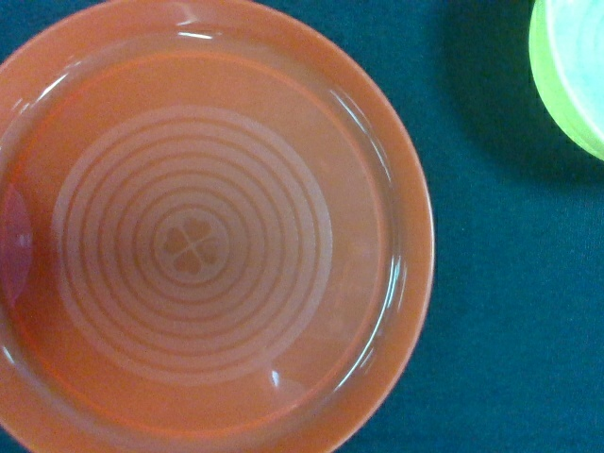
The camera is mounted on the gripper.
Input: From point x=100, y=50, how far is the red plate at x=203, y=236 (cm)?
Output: Straight line: 8.1 cm.
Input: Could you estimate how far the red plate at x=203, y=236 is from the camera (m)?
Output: Around 0.228 m.
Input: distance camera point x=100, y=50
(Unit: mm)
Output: 222 mm.
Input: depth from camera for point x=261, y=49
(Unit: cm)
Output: It's about 22.4 cm away.
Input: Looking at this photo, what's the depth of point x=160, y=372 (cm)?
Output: It's 22.9 cm away.
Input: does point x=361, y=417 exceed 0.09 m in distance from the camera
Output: Yes.
